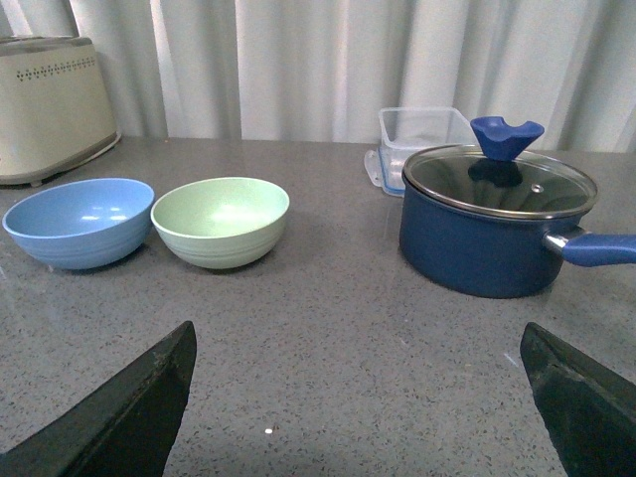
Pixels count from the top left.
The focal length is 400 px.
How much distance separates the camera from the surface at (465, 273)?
Estimated at 13.6 in.
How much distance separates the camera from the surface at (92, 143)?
Estimated at 25.9 in.
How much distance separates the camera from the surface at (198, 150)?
Estimated at 28.0 in.
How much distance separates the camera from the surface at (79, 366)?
Estimated at 11.3 in.
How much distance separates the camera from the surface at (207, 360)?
Estimated at 11.4 in.
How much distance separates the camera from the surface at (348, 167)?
Estimated at 24.9 in.
